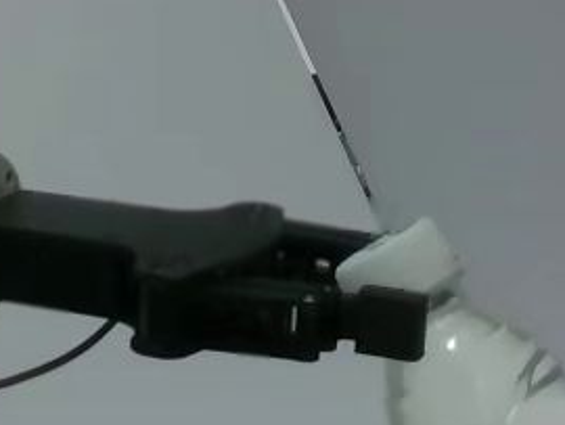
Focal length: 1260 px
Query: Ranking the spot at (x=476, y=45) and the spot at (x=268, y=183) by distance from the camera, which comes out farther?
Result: spot at (x=268, y=183)
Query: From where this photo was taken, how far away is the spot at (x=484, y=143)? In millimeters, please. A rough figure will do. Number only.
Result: 809
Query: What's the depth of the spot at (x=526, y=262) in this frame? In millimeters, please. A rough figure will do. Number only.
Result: 826
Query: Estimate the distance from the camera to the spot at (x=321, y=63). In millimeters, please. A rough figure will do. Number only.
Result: 921
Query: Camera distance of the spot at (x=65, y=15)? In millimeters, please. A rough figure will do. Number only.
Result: 862
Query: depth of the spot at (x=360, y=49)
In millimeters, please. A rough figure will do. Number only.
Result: 874
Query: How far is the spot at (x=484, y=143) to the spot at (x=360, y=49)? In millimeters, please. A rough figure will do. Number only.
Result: 120
